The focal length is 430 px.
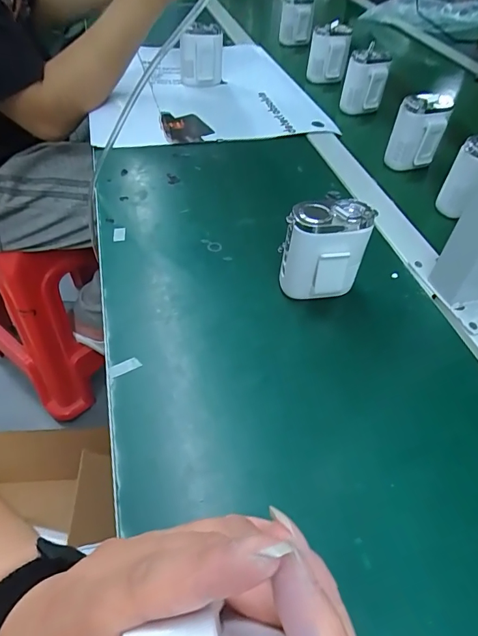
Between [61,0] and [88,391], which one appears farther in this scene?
[88,391]

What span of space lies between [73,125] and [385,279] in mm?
516

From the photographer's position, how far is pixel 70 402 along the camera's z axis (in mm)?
1115

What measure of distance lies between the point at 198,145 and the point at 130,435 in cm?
42.2

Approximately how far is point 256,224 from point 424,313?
0.189 m

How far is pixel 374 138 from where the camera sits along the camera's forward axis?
26.82 inches

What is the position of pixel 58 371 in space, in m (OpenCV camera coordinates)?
(-0.436, 0.129, 1.035)

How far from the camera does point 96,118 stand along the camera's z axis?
635 millimetres

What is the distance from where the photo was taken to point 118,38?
60.3 centimetres

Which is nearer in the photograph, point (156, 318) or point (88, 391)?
point (156, 318)

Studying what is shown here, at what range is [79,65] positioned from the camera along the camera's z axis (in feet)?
1.898

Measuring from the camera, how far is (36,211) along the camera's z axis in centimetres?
71.4

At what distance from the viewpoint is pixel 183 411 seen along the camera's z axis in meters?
0.305

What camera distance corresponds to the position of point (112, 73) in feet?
2.025

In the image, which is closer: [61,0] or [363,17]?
[61,0]

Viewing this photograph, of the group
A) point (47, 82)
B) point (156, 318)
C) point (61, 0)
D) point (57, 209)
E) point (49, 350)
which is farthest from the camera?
point (49, 350)

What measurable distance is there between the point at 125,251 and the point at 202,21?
16.87 inches

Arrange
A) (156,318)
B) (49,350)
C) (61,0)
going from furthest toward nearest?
1. (49,350)
2. (61,0)
3. (156,318)

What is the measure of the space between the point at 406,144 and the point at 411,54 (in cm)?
74.3

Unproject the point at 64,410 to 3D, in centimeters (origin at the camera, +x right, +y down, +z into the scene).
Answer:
(-45.1, 23.8, 110.5)

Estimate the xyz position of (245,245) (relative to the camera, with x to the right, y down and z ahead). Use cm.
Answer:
(0.7, -7.4, 43.8)

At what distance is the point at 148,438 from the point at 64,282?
1.077 m

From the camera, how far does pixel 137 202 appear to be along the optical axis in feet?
1.565
